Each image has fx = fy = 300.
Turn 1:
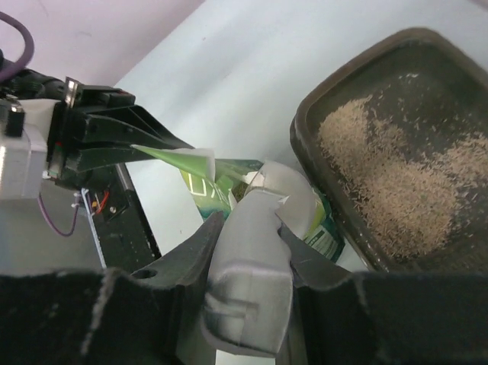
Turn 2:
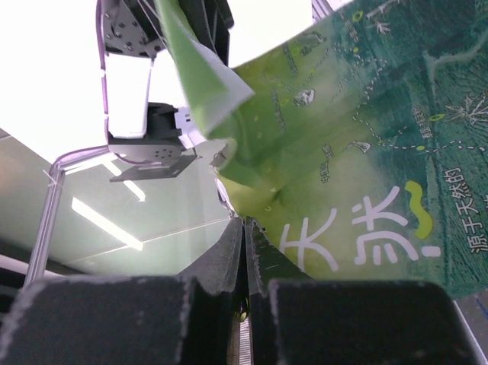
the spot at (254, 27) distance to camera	74.8 centimetres
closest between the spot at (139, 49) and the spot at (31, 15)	the spot at (139, 49)
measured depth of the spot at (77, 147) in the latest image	94.0 centimetres
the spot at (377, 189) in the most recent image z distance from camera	15.8 centimetres
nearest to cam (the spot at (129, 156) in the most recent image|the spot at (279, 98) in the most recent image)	the spot at (279, 98) in the most recent image
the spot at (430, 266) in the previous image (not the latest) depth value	38.8 centimetres
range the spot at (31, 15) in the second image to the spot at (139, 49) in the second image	47.6 centimetres
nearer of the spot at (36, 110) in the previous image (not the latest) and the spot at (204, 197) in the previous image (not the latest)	the spot at (36, 110) in the previous image (not the latest)
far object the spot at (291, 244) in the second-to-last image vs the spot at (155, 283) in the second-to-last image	the spot at (291, 244) in the second-to-last image
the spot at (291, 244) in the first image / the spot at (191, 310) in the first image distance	4.5 centimetres
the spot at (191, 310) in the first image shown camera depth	6.5 centimetres
